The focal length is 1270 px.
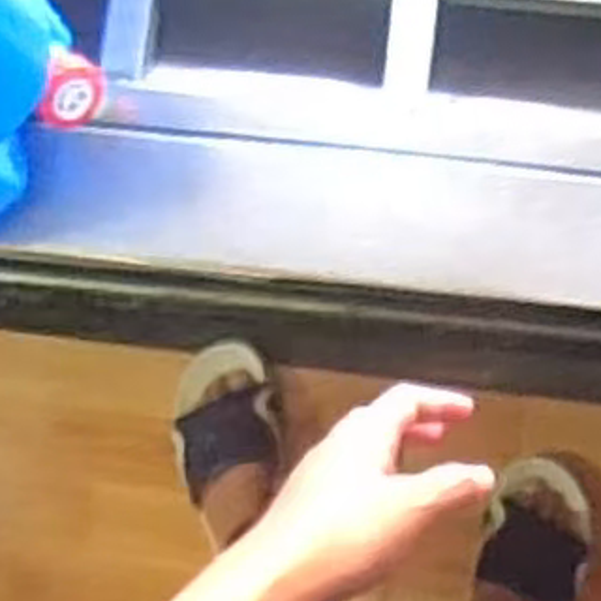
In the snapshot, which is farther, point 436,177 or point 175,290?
point 175,290

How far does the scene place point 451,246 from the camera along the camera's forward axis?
0.732m

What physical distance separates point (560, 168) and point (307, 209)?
15.1cm

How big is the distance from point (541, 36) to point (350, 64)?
0.135 metres

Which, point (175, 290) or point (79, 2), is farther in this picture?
point (175, 290)

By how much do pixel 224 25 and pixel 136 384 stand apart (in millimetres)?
625

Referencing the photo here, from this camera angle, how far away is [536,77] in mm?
810

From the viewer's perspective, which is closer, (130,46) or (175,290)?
(130,46)

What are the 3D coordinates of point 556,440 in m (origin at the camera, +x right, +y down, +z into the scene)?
(0.262, 0.143, 1.293)

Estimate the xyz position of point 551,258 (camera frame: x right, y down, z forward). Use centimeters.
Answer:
(14.6, -2.5, 73.3)

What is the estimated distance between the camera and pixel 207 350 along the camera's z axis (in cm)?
132.9

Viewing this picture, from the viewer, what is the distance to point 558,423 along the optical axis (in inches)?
50.89

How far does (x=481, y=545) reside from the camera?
124.0 centimetres

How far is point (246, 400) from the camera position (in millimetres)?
1293

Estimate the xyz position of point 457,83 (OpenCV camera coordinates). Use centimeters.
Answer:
(10.3, -14.2, 81.9)

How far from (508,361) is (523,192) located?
671mm

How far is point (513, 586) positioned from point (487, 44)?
613 mm

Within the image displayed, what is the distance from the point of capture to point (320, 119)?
29.34 inches

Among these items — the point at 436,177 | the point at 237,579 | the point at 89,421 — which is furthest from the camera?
the point at 89,421

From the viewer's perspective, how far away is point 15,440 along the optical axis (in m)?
1.323

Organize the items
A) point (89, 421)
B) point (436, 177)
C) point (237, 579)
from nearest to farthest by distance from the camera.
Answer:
1. point (237, 579)
2. point (436, 177)
3. point (89, 421)

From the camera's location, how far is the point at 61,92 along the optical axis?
2.280ft

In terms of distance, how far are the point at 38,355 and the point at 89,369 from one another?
0.202 ft
